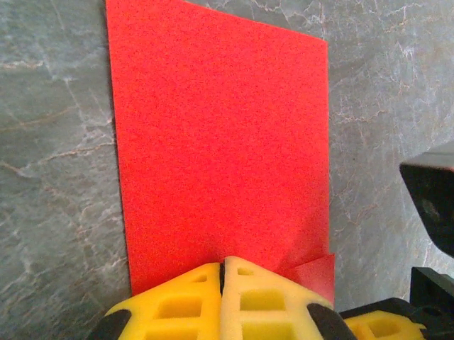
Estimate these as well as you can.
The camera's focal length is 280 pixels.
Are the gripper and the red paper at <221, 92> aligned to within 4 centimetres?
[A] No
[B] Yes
[A]
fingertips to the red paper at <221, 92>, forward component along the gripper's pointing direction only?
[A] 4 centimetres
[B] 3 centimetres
[B]
